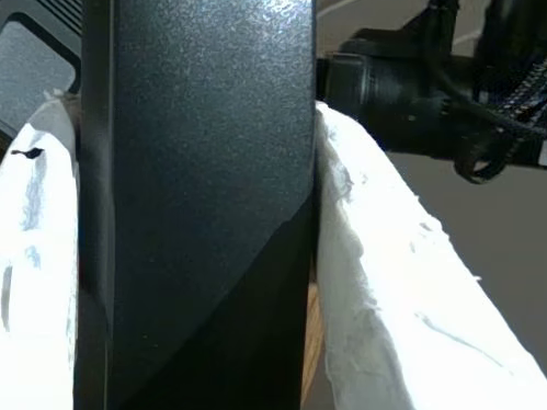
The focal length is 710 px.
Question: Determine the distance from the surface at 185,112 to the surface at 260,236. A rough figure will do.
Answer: About 2 cm

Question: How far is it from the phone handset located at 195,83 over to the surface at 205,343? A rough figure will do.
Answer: About 4 cm

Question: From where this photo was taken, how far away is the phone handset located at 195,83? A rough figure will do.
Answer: About 10 cm

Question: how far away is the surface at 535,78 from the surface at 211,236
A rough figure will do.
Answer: About 33 cm

